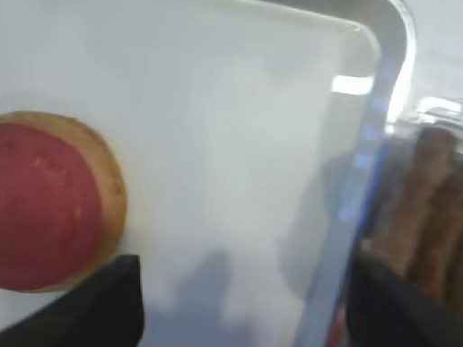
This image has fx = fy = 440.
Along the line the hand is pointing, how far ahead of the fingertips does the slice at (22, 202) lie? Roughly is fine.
0.10 m
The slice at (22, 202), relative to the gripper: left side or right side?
left
